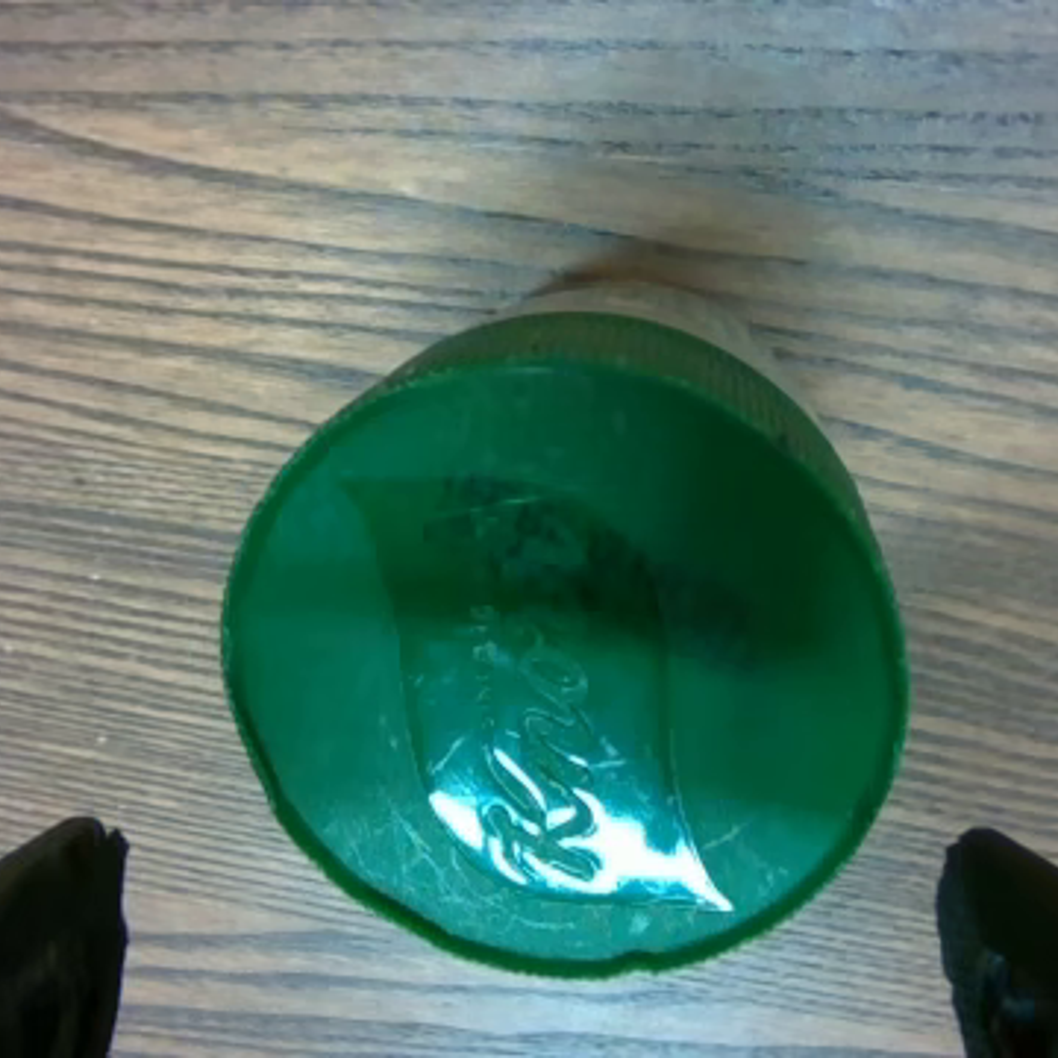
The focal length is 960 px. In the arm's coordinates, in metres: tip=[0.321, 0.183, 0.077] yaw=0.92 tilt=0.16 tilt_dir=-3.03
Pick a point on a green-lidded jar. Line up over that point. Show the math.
Green-lidded jar: at (565, 677)
Spot straight below the gripper: (553, 873)
Error right in the picture ≈ 0.001 m
Error up in the picture ≈ 0.021 m
Picture right, in the arm's axes = (cos(yaw), sin(yaw)) = (cos(0.92), sin(0.92)) = (0.606, 0.796)
Picture up, in the arm's axes = (-sin(yaw), cos(yaw)) = (-0.796, 0.606)
Move = error right × picture right + error up × picture up = 0.001 × (0.606, 0.796) + 0.021 × (-0.796, 0.606) = (-0.016, 0.014) m
New position = tip + move = (0.321, 0.183) + (-0.016, 0.014) = (0.305, 0.197) m
Distance to move = √((-0.016)² + 0.014²) = 0.021 m
Already lined up (within 0.02 m)? 0.021 ≥ 0.02, so no
